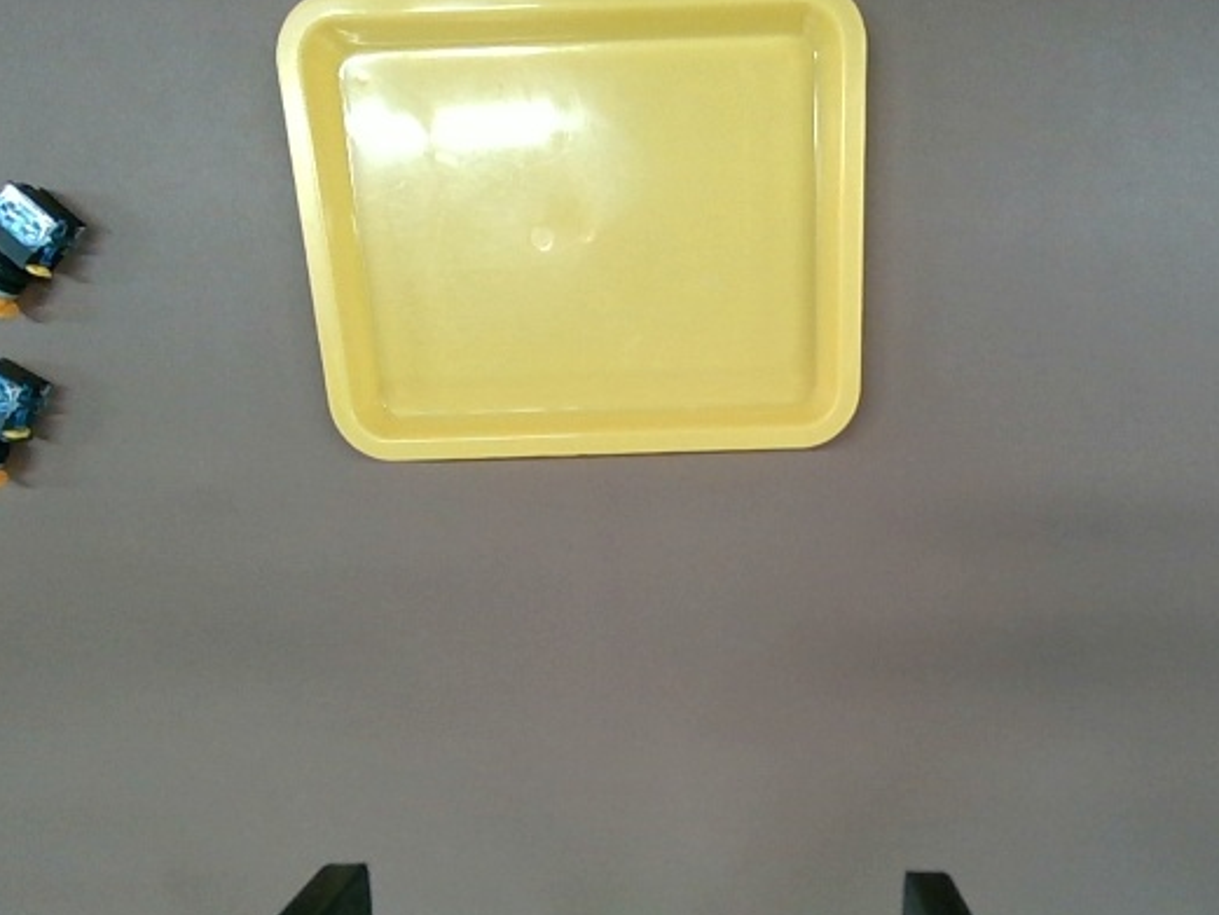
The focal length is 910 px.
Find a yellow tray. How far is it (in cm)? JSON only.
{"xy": [583, 202], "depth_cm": 55.9}
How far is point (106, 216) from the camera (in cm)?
56.6
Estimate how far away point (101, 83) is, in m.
0.544
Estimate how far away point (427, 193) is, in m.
0.558
